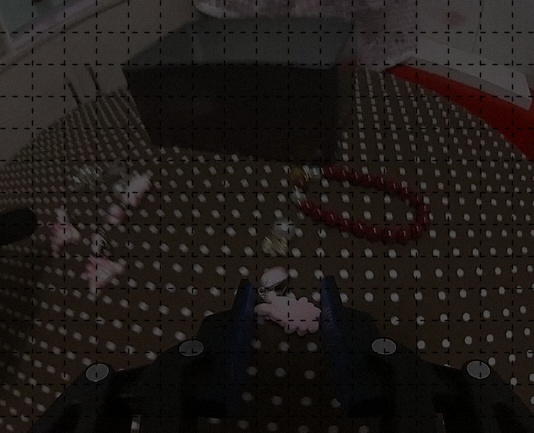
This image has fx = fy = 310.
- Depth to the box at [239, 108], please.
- 174 millimeters
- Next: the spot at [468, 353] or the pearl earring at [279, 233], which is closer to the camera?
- the spot at [468, 353]
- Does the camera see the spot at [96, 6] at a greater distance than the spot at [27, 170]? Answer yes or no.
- yes
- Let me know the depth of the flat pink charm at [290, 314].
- 126 millimeters
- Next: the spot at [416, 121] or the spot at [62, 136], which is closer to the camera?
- the spot at [416, 121]
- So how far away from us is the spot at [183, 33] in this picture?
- 209 millimeters
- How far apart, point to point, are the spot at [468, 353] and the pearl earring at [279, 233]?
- 109 millimeters
